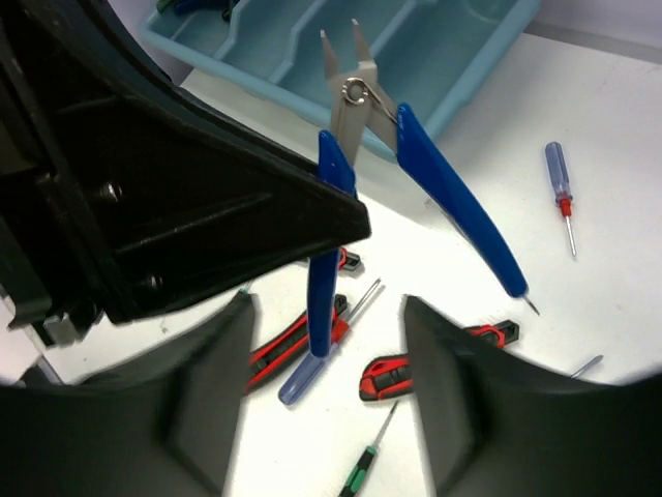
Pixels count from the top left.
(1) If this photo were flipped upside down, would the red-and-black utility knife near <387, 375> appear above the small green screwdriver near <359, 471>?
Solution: no
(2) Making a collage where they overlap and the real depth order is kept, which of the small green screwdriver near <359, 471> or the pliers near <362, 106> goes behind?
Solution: the small green screwdriver
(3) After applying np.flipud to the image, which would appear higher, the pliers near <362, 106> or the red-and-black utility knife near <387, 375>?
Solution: the red-and-black utility knife
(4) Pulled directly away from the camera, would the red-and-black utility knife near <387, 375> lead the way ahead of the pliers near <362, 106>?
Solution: yes
